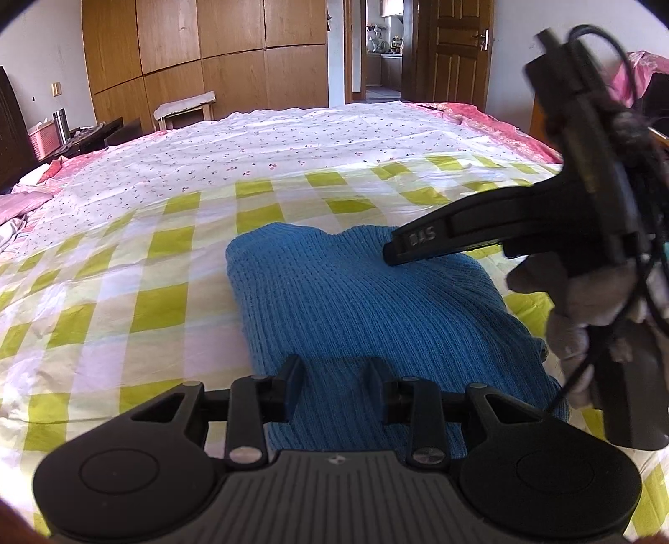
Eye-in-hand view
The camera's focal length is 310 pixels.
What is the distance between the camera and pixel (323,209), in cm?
approx. 36.2 centimeters
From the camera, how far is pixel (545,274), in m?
approx. 0.134 meters
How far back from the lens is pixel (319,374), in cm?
approx. 15.1 centimeters
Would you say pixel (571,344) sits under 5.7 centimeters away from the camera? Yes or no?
no
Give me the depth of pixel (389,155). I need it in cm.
approx. 53.1 centimeters
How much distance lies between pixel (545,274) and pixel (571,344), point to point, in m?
approx. 0.039 meters
